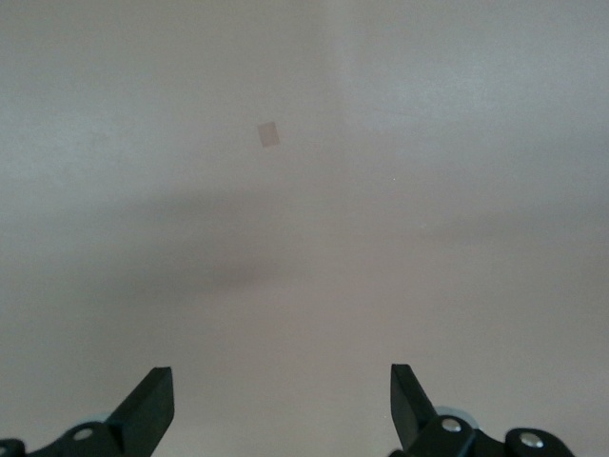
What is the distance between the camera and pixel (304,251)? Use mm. ~523 millimetres
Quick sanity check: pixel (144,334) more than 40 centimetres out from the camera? yep
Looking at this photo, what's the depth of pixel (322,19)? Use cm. ~44.8 centimetres
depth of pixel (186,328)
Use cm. ~55.5 centimetres
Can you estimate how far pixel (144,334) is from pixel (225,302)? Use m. ~0.139 metres
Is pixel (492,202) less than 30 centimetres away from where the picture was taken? nope
